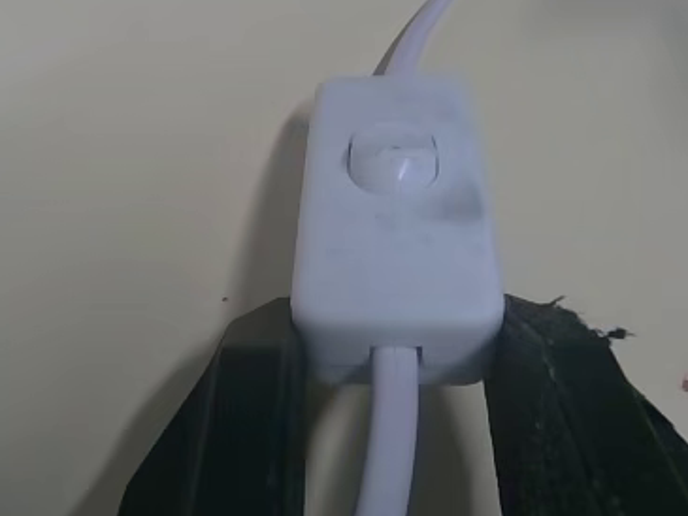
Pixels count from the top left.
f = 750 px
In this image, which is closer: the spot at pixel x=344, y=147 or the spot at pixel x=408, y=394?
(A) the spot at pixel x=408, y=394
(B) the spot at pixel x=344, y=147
(A) the spot at pixel x=408, y=394
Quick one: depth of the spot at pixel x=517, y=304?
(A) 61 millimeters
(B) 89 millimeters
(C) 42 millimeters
(B) 89 millimeters
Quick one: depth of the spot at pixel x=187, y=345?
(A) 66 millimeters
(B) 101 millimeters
(B) 101 millimeters
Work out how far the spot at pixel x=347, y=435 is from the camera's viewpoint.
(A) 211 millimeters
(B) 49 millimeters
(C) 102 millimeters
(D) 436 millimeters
(C) 102 millimeters
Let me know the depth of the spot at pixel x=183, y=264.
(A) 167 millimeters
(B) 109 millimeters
(B) 109 millimeters
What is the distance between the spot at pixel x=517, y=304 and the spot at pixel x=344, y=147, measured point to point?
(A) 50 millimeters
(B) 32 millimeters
(B) 32 millimeters
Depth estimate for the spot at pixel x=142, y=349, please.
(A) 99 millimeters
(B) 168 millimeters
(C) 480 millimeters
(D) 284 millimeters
(A) 99 millimeters
